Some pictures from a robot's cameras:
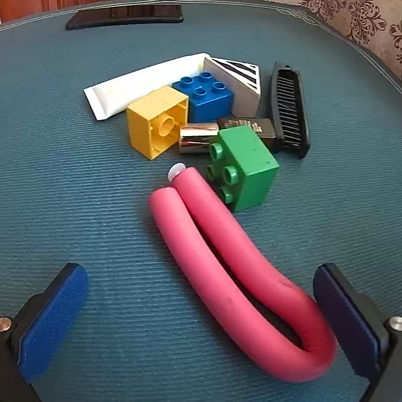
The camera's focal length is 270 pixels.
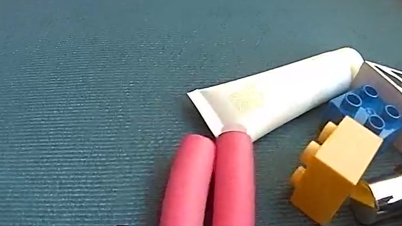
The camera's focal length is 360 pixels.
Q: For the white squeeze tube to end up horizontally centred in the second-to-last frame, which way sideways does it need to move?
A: Right.
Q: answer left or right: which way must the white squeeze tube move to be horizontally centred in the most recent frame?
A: Left.
